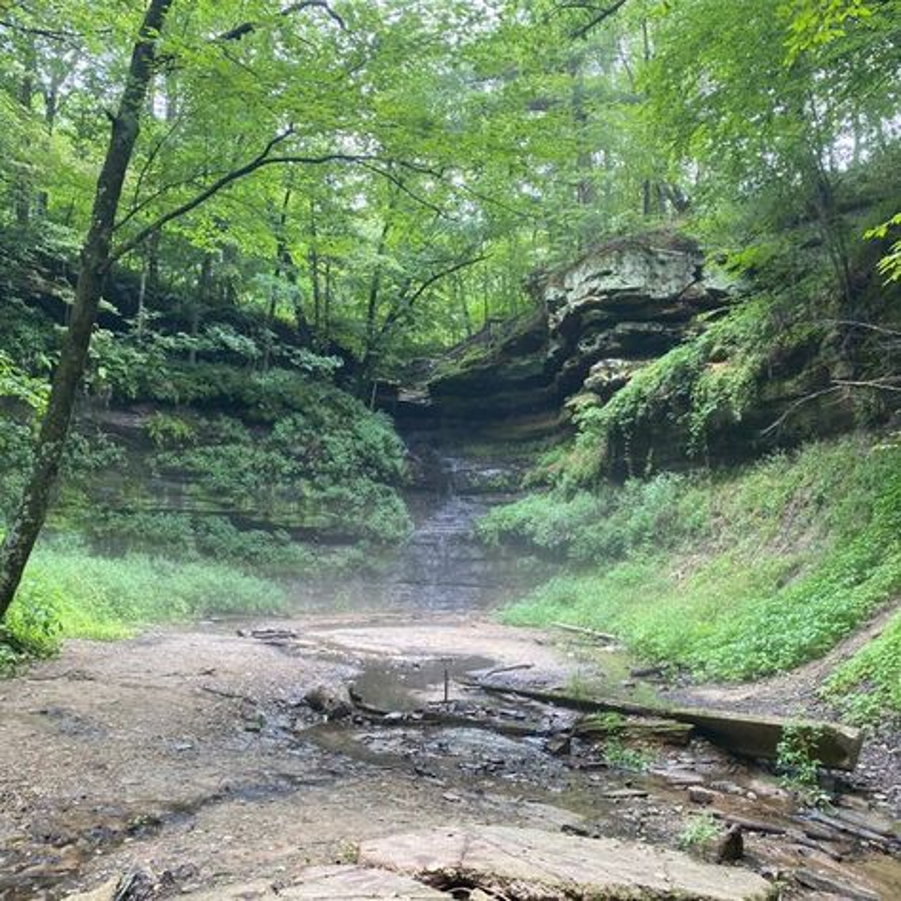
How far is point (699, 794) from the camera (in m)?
5.750
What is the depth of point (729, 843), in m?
4.402
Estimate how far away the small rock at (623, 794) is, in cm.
572.3
